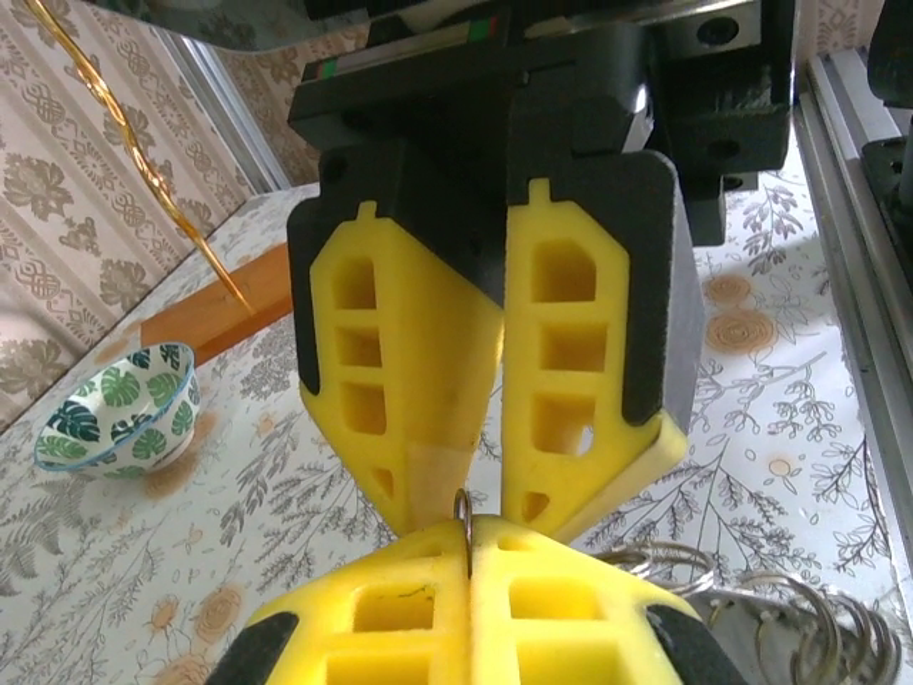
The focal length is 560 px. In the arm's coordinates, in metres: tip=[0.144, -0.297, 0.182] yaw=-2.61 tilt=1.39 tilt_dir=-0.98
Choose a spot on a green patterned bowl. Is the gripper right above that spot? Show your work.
Green patterned bowl: at (121, 407)
Spot straight below the gripper: below the picture
Error right in the picture ≈ -0.339 m
Error up in the picture ≈ 0.271 m
Picture right, in the arm's axes = (cos(yaw), sin(yaw)) = (cos(-2.61), sin(-2.61)) = (-0.862, -0.507)
Picture up, in the arm's axes = (-sin(yaw), cos(yaw)) = (0.507, -0.862)
Move = error right × picture right + error up × picture up = -0.339 × (-0.862, -0.507) + 0.271 × (0.507, -0.862) = (0.430, -0.062) m
Goal = tip + move = (0.144, -0.297) + (0.430, -0.062) = (0.574, -0.359) m
Distance to move = √(0.430² + (-0.062)²) = 0.434 m
Lined up (within 0.02 m)? 0.434 ≥ 0.02, so no
